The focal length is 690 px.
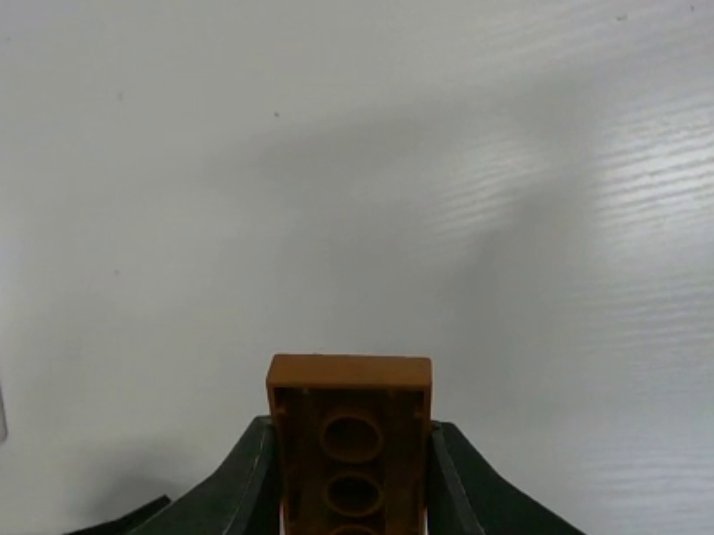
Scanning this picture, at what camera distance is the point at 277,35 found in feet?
1.035

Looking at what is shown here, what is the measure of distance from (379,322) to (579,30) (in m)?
0.150

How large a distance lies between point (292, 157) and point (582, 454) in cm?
19.0

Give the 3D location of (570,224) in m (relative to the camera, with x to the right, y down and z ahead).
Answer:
(0.091, -0.018, 0.291)

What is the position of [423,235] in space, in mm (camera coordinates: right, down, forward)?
(30, -14, 310)

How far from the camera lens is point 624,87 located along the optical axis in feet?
0.913

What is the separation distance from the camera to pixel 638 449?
0.970ft

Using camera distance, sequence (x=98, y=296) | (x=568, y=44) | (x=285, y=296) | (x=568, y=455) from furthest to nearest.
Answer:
(x=98, y=296)
(x=285, y=296)
(x=568, y=455)
(x=568, y=44)

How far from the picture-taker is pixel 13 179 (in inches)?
14.45

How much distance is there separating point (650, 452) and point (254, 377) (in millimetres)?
191

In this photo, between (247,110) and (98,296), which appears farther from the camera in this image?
(98,296)

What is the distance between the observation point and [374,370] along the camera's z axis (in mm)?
130

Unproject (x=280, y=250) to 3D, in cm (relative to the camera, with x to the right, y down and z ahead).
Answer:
(-3.6, -0.7, 33.0)

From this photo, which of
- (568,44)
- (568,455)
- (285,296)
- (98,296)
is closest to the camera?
(568,44)

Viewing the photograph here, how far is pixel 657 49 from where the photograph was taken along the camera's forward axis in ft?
0.897

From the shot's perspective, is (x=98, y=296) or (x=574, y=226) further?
(x=98, y=296)

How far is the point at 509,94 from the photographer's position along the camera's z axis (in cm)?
29.1

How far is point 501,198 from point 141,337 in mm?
197

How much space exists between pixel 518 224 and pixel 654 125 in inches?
2.60

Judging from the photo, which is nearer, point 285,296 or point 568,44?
point 568,44

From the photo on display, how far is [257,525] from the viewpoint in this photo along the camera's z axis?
0.083 metres

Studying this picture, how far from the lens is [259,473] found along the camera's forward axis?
10.6 cm

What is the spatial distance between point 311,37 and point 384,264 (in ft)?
0.346
